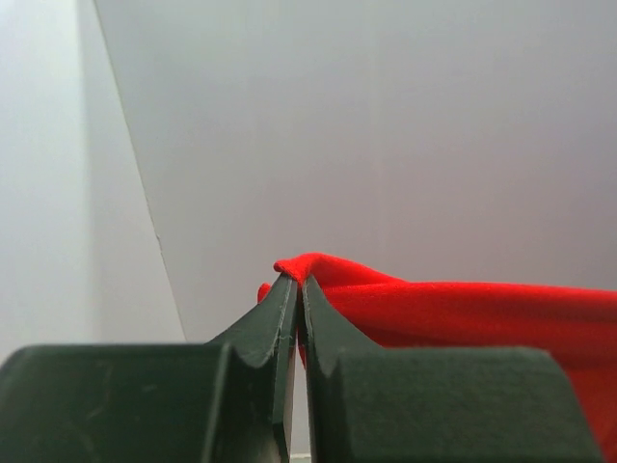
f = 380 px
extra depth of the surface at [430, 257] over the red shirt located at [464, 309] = 49.9 cm
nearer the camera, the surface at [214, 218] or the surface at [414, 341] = the surface at [414, 341]
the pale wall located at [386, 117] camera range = 57.9 cm
